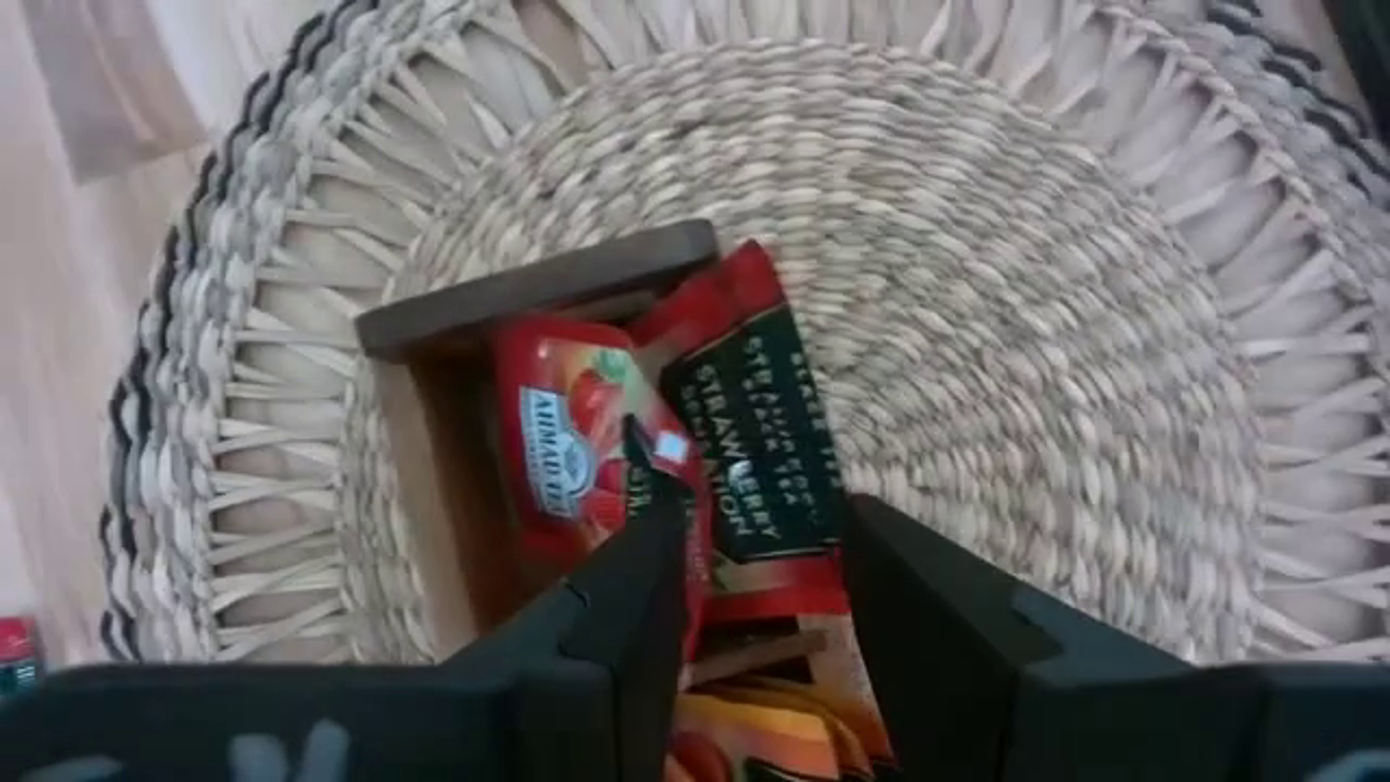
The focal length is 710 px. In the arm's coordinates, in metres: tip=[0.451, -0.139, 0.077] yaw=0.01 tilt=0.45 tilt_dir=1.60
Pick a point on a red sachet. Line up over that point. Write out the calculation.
Red sachet: pixel (728, 413)
Going straight down, the gripper lands at: (757, 507)
Error right in the image ~ -0.006 m
Error up in the image ~ 0.016 m
Image right, in the arm's axes = (cos(yaw), sin(yaw)) = (cos(0.01), sin(0.01)) = (1.000, 0.010)
Image up, in the arm's axes = (-sin(yaw), cos(yaw)) = (-0.010, 1.000)
Move = error right * image right + error up * image up = -0.006 * (1.000, 0.010) + 0.016 * (-0.010, 1.000) = (-0.006, 0.016) m
Goal = tip + move = (0.451, -0.139) + (-0.006, 0.016) = (0.445, -0.123) m
Distance to move = sqrt((-0.006)**2 + 0.016**2) = 0.017 m
Lined up before moving (within 0.02 m)? 0.017 < 0.02, so yes
